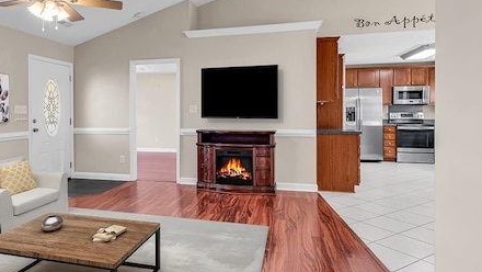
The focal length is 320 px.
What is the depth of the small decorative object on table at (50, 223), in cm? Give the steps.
Edge pixels: (41, 223), (63, 223)
True size ≈ 16.3 cm
Size in the image = 63 − 41 = 22 px
Depth = focal length × true size ÷ size in the image = 320 × 16.3 ÷ 22 = 237.1 cm
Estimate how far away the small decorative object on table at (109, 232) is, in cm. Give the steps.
Edge pixels: (92, 238), (126, 228)
True size ≈ 26.1 cm
Size in the image = √((126 − 92)² + (238 − 228)²) = 35 px
Depth = focal length × true size ÷ size in the image = 320 × 26.1 ÷ 35 = 238.6 cm
